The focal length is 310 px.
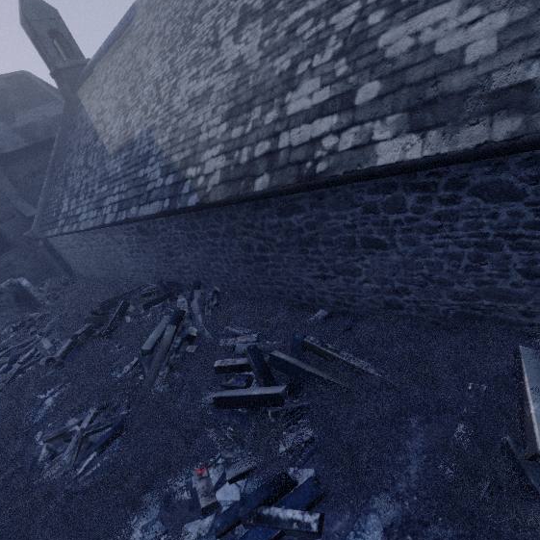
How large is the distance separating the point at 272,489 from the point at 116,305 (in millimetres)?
8760

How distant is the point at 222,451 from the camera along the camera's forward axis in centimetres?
432

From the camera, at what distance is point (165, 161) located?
25.9ft

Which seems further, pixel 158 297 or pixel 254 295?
pixel 158 297

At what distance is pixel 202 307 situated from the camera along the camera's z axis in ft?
25.5

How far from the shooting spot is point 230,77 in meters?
6.50

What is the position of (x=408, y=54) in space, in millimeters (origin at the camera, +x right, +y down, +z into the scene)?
(1659, -2562, 3761)

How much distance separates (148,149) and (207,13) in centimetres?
363

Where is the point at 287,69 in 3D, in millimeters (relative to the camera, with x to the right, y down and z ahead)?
(295, -3313, 5284)

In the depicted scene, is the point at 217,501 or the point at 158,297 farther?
the point at 158,297

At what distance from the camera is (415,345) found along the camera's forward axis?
4.38 metres

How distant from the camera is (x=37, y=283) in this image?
1887 centimetres

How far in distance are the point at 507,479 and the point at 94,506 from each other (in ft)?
17.3

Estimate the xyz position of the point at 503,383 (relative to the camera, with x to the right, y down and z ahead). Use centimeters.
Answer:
(282, 138, 358)

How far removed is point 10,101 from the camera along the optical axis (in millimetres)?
19947

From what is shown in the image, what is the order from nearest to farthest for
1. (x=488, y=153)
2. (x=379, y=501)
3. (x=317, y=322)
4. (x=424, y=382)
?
(x=488, y=153) → (x=379, y=501) → (x=424, y=382) → (x=317, y=322)

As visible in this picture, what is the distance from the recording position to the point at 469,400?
3473 millimetres

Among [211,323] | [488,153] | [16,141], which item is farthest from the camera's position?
[16,141]

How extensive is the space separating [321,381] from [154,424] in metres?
2.92

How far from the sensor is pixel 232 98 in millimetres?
6285

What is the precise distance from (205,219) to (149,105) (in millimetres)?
4906

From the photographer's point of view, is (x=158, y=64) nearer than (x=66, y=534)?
No

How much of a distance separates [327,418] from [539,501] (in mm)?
2154
